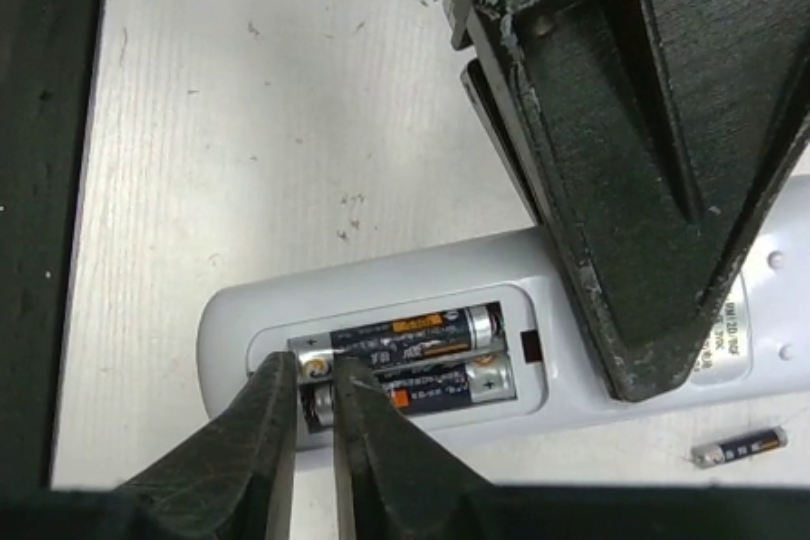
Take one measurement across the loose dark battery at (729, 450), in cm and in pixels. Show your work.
True span ≈ 4.5 cm
Opposite edges: (691, 460), (786, 436)
Apparent span = √((786 − 691)² + (460 − 436)²) = 98 px
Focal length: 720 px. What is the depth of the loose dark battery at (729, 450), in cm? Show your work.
Depth = focal length × true span / apparent span = 720 × 4.5 / 98 = 33.1 cm
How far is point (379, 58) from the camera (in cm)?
32.4
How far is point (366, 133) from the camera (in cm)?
32.2
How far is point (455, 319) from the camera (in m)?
0.146
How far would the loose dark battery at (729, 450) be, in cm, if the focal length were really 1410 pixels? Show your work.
Depth = focal length × true span / apparent span = 1410 × 4.5 / 98 = 64.7 cm
